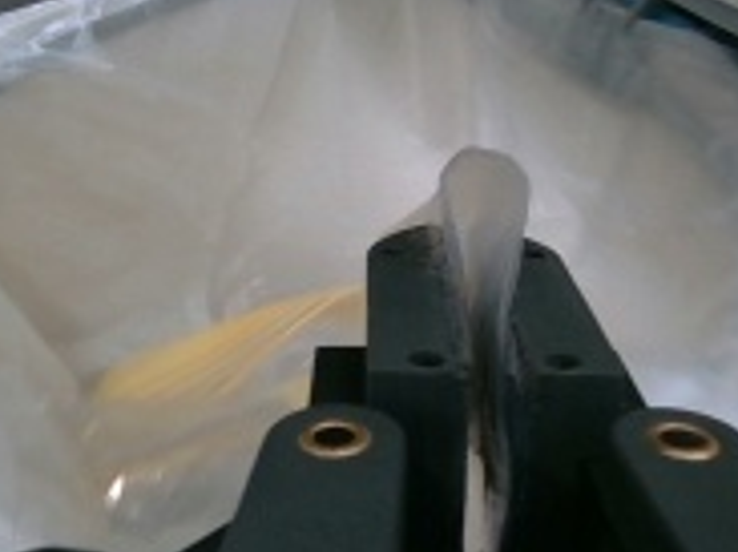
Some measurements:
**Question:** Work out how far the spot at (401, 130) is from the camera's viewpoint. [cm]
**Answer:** approx. 29.9 cm

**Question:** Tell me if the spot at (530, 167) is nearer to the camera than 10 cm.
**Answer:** no

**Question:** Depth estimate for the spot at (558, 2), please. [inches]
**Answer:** approx. 9.8 in

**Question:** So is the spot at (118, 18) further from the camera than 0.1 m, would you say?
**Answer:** yes

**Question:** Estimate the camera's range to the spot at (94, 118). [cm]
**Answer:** approx. 24.4 cm

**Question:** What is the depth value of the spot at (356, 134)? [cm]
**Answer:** approx. 30.1 cm

